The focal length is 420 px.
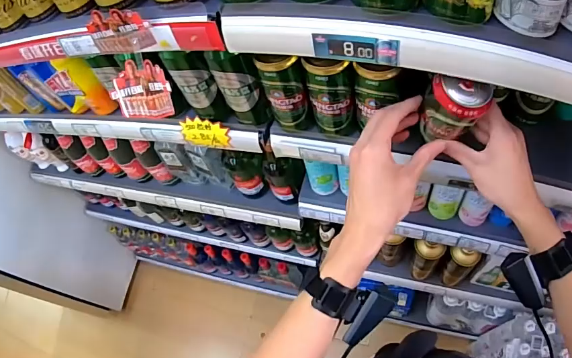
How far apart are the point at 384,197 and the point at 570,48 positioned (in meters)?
0.24

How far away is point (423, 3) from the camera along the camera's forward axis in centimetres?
33.3

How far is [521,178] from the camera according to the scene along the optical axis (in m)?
0.41

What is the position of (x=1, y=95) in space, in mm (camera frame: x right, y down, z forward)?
(-569, -192, 688)

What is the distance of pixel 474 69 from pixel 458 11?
54mm

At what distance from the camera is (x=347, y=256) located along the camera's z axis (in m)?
0.42

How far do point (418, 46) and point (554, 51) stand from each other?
13.1 centimetres

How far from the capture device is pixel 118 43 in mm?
439

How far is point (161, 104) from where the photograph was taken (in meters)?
0.41

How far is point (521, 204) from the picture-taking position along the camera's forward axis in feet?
1.32

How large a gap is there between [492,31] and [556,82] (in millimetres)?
72

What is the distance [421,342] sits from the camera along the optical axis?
0.61 meters

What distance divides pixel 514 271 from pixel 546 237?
0.05m

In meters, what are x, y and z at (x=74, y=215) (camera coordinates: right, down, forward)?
(-0.795, 0.112, 1.415)

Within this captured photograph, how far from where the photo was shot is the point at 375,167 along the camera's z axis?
40.4cm

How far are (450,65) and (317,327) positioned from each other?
0.29m

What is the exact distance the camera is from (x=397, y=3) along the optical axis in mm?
336

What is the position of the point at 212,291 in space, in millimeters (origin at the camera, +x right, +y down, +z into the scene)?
(-320, 480, 1726)
